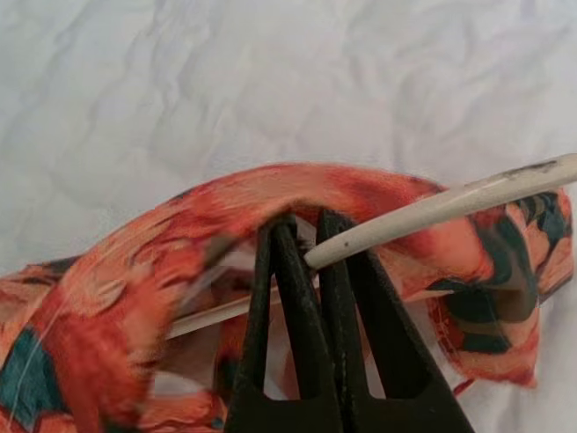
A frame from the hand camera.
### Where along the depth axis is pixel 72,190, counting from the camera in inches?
20.4 inches

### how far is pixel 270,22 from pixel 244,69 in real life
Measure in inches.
2.0 inches

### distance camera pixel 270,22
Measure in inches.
21.1 inches

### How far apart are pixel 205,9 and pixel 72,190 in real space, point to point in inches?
8.3 inches

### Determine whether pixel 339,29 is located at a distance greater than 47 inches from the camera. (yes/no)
no

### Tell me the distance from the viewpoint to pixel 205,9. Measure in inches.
21.6 inches

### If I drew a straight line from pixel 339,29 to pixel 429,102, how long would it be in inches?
4.2 inches

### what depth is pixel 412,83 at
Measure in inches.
19.8 inches

